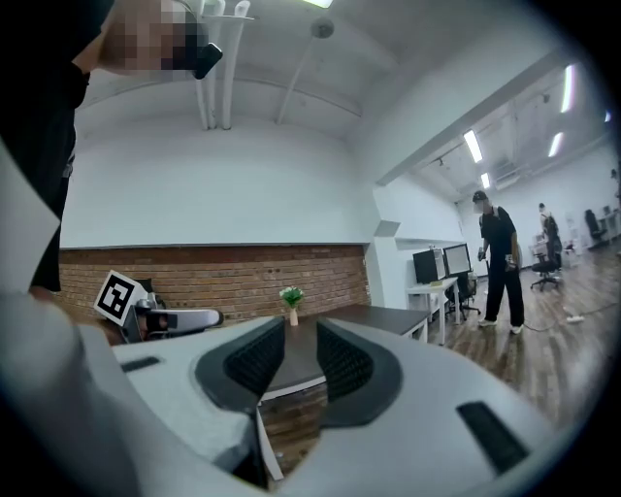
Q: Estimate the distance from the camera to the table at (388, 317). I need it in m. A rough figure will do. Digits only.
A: 0.9
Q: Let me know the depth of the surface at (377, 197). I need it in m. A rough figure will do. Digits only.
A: 1.6
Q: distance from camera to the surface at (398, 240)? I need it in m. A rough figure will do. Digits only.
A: 1.9
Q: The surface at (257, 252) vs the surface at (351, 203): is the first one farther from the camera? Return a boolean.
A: false
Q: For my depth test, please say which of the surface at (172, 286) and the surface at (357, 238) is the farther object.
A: surface at (357, 238)
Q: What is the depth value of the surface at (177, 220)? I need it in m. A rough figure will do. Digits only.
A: 0.9
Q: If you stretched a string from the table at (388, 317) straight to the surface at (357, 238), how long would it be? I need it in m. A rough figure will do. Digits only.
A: 0.9
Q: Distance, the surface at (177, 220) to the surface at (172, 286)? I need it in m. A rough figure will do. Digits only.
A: 0.5
